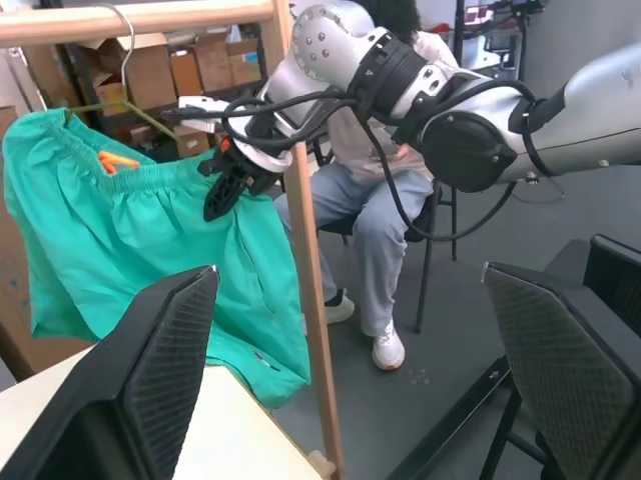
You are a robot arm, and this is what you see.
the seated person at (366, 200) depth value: 44.4 inches
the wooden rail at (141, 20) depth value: 15.2 inches
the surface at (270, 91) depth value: 14.3 inches
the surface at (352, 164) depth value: 42.9 inches
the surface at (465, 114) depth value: 11.3 inches
